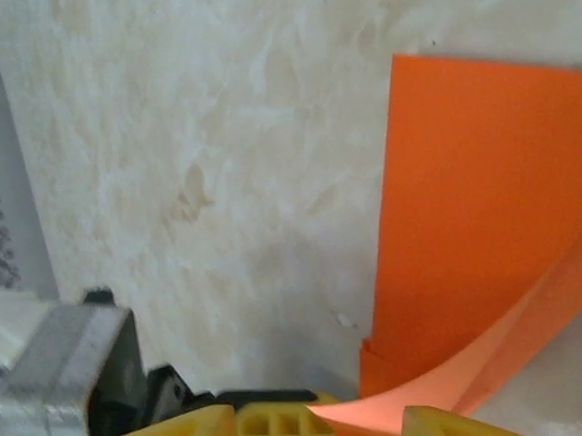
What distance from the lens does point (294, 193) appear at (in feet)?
0.669

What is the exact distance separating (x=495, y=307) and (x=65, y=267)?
1.972 ft

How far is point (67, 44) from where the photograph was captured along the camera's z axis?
1.419 ft

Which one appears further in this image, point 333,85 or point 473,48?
point 333,85

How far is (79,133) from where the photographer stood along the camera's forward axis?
1.497 ft

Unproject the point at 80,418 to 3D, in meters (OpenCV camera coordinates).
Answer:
(-0.053, 0.050, 0.124)

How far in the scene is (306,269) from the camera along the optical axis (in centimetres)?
20.5

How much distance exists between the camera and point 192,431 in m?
0.079

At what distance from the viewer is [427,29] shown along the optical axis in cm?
13.9

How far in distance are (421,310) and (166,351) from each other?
0.261 m

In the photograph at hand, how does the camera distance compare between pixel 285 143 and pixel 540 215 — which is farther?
pixel 285 143

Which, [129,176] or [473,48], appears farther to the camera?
[129,176]

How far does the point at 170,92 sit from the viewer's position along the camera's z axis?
28.4cm

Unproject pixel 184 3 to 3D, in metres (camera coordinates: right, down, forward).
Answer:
(-0.052, -0.106, 0.253)

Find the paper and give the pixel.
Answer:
(481, 187)

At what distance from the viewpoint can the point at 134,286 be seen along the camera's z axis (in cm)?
40.4

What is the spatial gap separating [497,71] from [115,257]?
14.78 inches

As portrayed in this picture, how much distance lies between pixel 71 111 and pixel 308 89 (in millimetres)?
348
